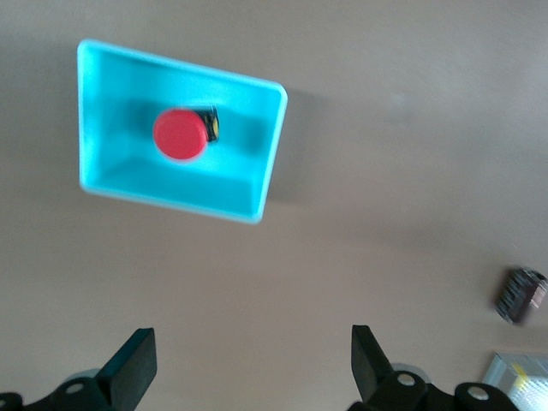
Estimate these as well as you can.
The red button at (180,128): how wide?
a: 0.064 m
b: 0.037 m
b
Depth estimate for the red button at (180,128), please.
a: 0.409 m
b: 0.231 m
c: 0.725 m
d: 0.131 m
b
